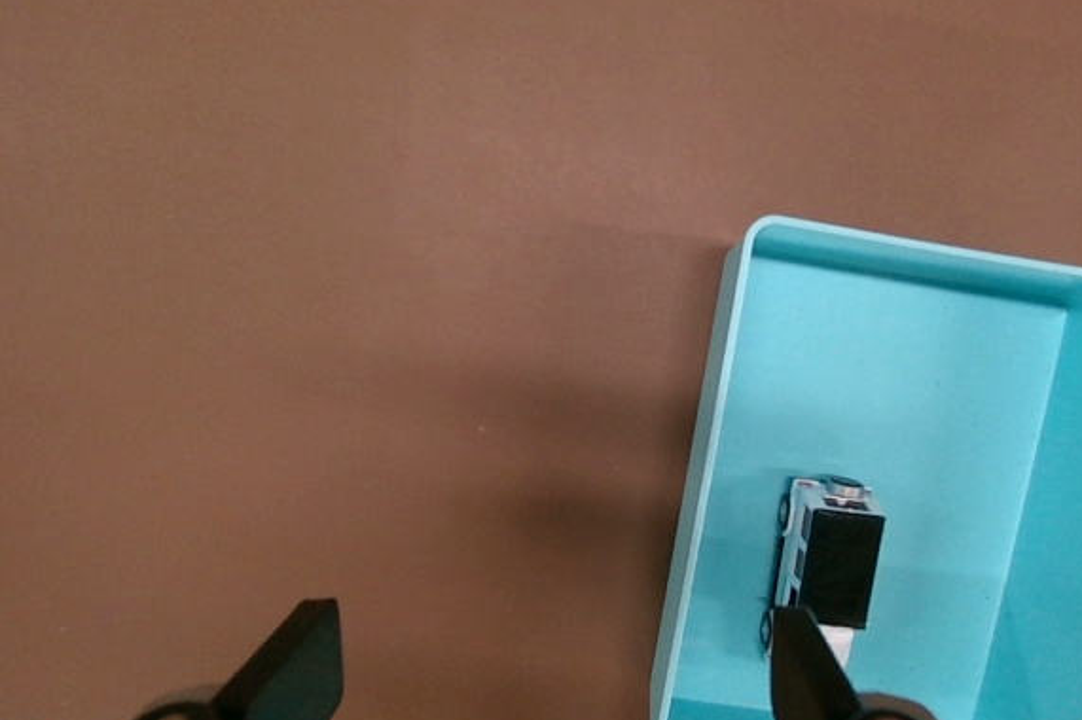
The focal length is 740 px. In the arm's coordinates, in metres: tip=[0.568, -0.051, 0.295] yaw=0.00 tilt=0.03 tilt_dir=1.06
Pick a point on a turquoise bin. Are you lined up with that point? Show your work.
Turquoise bin: at (1009, 396)
Where the gripper would land: (581, 411)
Offset right in the image ≈ 0.275 m
Offset up in the image ≈ 0.004 m
Image right, in the arm's axes = (cos(yaw), sin(yaw)) = (cos(0.00), sin(0.00)) = (1.000, 0.000)
Image up, in the arm's axes = (-sin(yaw), cos(yaw)) = (0.000, 1.000)
Move = offset right · image right + offset up · image up = 0.275 · (1.000, 0.000) + 0.004 · (0.000, 1.000) = (0.275, 0.004) m
New position = tip + move = (0.568, -0.051) + (0.275, 0.004) = (0.843, -0.047) m
Distance to move = √(0.275² + 0.004²) = 0.275 m
Lined up (within 0.02 m)? 0.275 ≥ 0.02, so no
